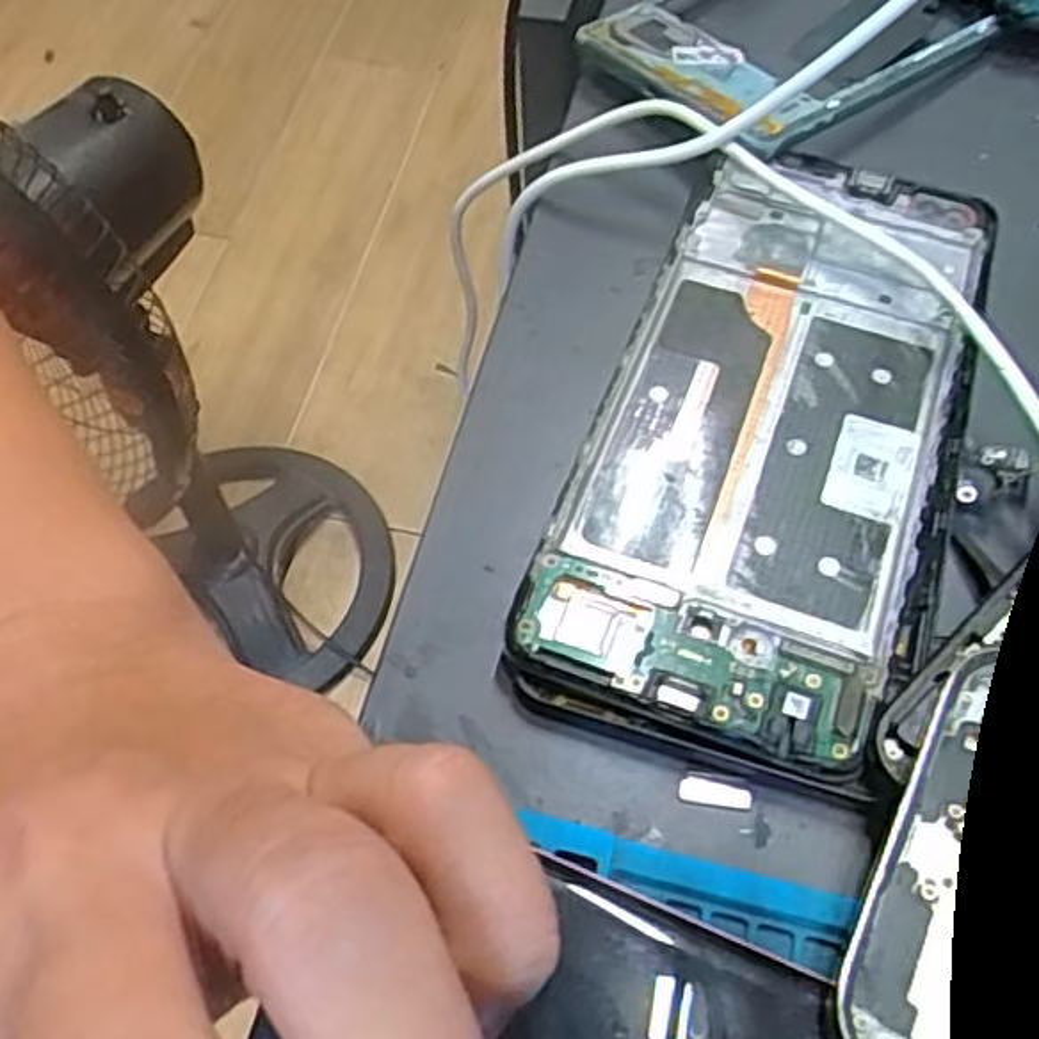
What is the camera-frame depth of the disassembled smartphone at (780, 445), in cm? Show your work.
Edges: (862, 171), (675, 745)
Real span parallel to the image plane ≈ 13.0 cm
Span in the image = √((862 - 675)² + (745 - 171)²) = 604 px
Focal length ≈ 1030 px
Distance = focal length · real span / span in the image = 1030 · 13.0 / 604 = 22.2 cm
